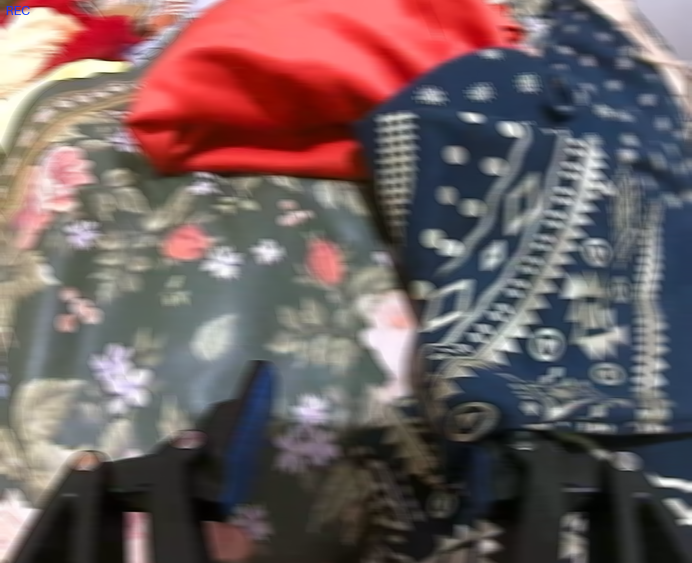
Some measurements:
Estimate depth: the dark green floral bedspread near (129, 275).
13.6 cm

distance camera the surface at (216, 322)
13.0 cm

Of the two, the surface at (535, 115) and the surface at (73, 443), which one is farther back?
the surface at (535, 115)

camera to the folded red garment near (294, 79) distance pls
14.8 cm

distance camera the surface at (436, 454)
11.2 cm

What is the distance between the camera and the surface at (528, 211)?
13.6 cm

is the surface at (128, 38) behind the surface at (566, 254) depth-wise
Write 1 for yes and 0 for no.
1

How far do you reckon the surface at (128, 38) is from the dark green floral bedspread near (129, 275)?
38.2 cm

